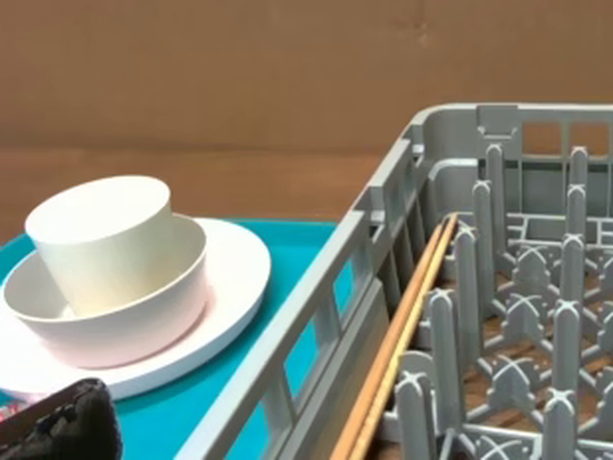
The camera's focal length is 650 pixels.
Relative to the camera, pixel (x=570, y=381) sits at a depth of 11.5in.
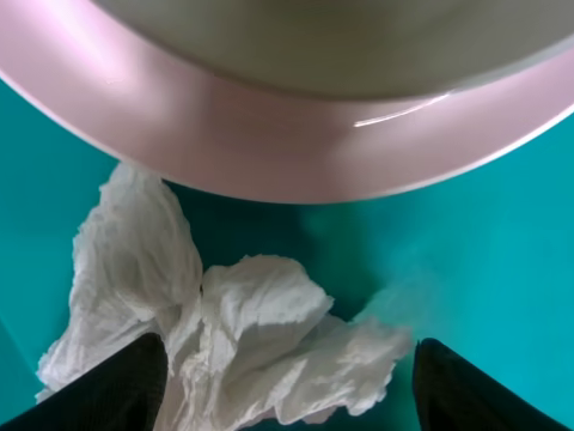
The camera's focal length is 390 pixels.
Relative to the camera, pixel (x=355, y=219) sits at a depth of 4.6in.
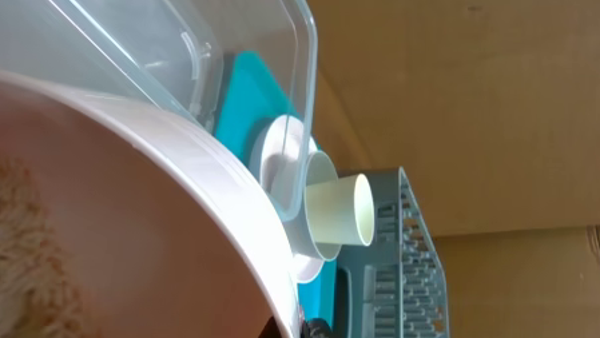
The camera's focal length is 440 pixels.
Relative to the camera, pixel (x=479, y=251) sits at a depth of 46.8in.
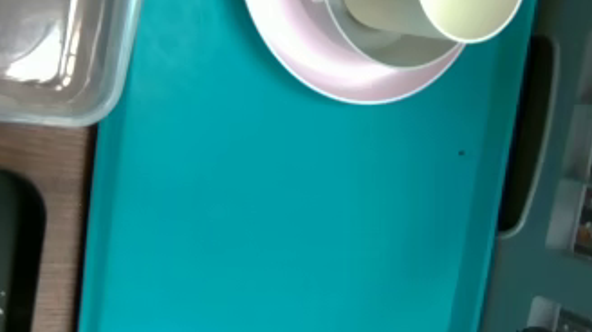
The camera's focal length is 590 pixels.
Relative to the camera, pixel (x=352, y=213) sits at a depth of 16.4in.
